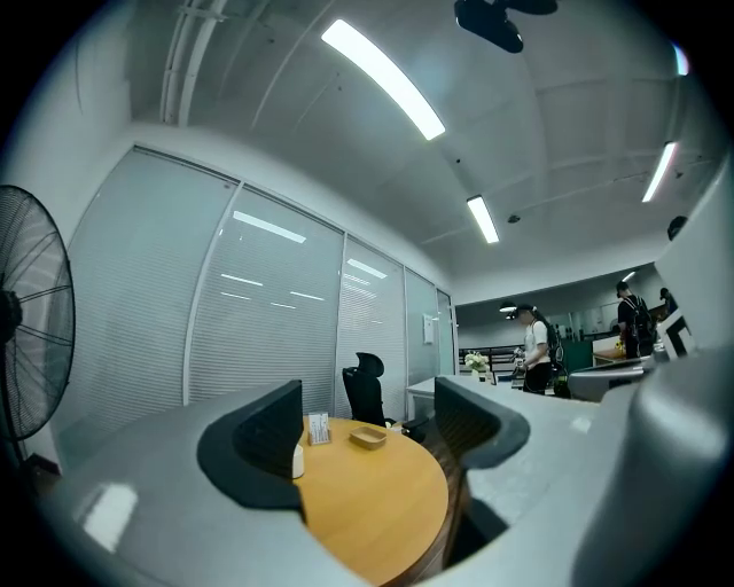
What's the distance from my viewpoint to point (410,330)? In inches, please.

From where the picture was taken, point (410,330) is about 86.7 inches away.

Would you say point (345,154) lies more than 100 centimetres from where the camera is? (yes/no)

Yes

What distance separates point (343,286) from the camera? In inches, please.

In camera coordinates, point (343,286) has a depth of 62.2 inches.

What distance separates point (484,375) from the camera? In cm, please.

The distance from the camera to point (484,375) is 145.1 centimetres.

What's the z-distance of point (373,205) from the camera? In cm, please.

From the lens, point (373,205) is about 219.0 centimetres away.

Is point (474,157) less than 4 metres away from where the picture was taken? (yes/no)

Yes

